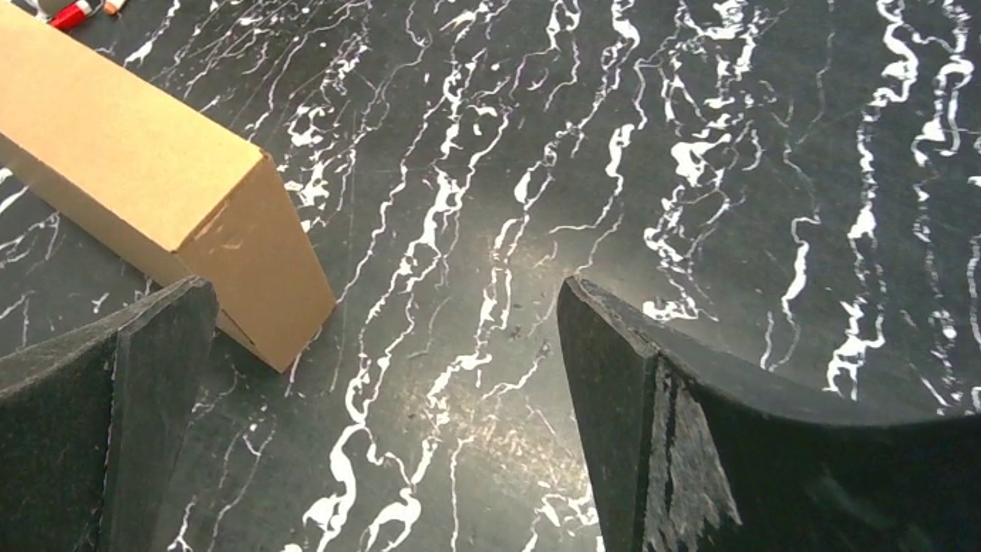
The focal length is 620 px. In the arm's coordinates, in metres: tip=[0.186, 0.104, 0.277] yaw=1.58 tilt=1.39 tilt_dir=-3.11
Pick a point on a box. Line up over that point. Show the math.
Box: pixel (144, 171)
Spot straight below the gripper: (437, 459)
Offset right in the picture ≈ -0.119 m
Offset up in the picture ≈ 0.096 m
Picture right, in the arm's axes = (cos(yaw), sin(yaw)) = (cos(1.58), sin(1.58)) = (-0.009, 1.000)
Picture up, in the arm's axes = (-sin(yaw), cos(yaw)) = (-1.000, -0.009)
Move = offset right * picture right + offset up * picture up = -0.119 * (-0.009, 1.000) + 0.096 * (-1.000, -0.009) = (-0.095, -0.120) m
New position = tip + move = (0.186, 0.104) + (-0.095, -0.120) = (0.091, -0.016) m
Distance to move = sqrt((-0.095)^2 + (-0.120)^2) = 0.153 m
Lined up already (within 0.02 m)? 0.153 >= 0.02, so no
